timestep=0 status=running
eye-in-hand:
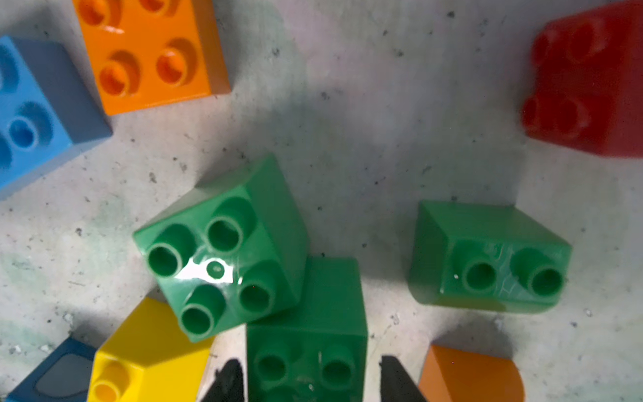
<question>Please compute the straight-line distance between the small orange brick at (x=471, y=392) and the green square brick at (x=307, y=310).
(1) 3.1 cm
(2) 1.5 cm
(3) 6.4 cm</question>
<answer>(3) 6.4 cm</answer>
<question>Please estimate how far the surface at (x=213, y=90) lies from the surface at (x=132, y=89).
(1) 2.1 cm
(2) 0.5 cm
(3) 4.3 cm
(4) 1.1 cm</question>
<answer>(1) 2.1 cm</answer>
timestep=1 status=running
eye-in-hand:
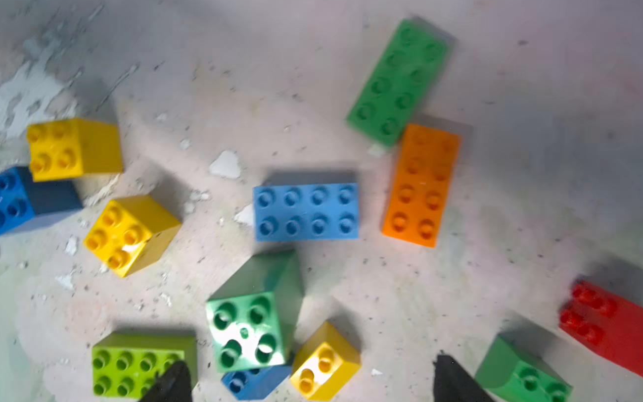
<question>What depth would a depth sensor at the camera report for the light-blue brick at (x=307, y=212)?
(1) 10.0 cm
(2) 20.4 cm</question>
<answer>(2) 20.4 cm</answer>
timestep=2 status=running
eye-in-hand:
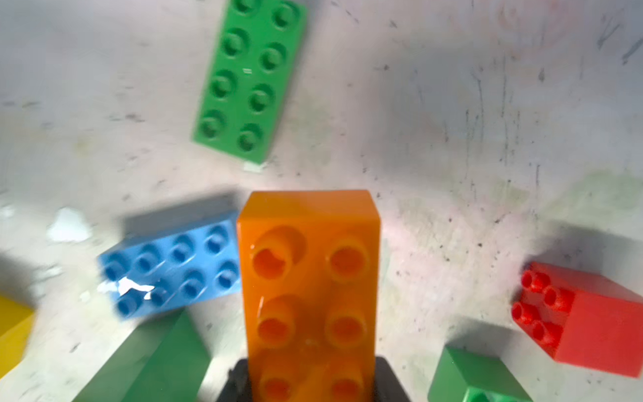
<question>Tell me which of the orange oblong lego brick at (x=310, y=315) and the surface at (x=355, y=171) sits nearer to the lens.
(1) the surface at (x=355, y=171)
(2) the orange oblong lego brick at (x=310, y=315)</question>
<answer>(2) the orange oblong lego brick at (x=310, y=315)</answer>
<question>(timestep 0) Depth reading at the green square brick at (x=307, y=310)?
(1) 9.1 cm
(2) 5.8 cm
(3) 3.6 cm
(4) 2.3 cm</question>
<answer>(1) 9.1 cm</answer>
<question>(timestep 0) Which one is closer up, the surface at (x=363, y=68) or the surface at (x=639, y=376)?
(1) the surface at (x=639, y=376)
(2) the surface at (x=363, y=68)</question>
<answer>(2) the surface at (x=363, y=68)</answer>
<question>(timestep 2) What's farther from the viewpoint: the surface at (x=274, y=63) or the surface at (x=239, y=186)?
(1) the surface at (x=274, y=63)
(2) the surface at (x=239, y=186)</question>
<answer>(2) the surface at (x=239, y=186)</answer>
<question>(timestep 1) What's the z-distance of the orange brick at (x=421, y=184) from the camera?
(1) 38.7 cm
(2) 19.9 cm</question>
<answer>(2) 19.9 cm</answer>
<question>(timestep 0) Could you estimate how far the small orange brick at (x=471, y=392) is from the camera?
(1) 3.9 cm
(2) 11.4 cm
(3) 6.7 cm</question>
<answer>(2) 11.4 cm</answer>
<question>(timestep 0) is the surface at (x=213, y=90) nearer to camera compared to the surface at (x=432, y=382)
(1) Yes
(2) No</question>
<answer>(1) Yes</answer>
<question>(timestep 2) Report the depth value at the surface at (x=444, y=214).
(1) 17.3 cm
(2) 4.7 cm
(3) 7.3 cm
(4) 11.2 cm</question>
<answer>(1) 17.3 cm</answer>
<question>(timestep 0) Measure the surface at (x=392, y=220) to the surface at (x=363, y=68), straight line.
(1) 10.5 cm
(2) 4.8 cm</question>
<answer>(2) 4.8 cm</answer>
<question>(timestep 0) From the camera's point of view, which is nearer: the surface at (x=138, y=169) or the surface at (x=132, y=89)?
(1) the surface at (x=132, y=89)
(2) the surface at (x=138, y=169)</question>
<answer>(1) the surface at (x=132, y=89)</answer>
